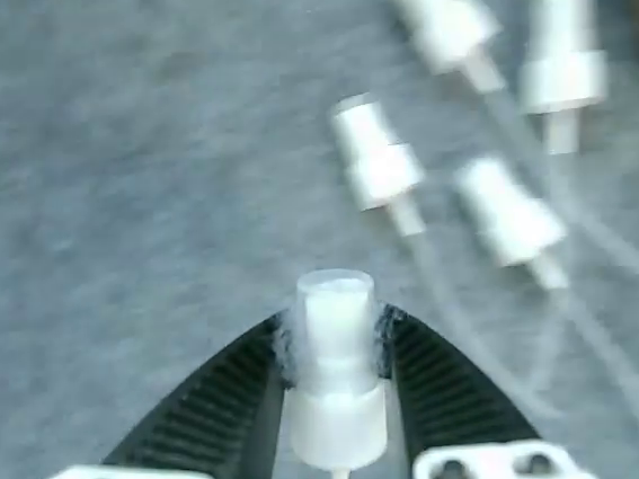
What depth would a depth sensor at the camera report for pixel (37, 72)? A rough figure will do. 0.24 meters or so.
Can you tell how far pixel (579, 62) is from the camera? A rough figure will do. It's about 0.17 meters away.
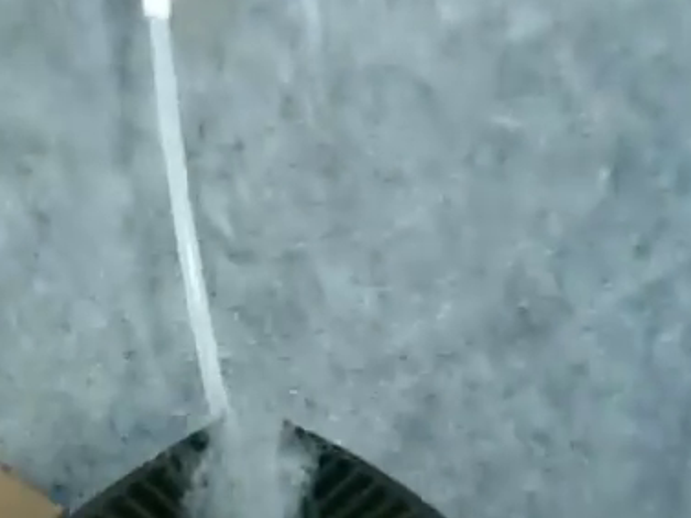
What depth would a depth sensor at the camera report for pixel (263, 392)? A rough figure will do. 0.14 meters or so.
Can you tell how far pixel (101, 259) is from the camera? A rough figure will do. It's about 0.14 meters away.
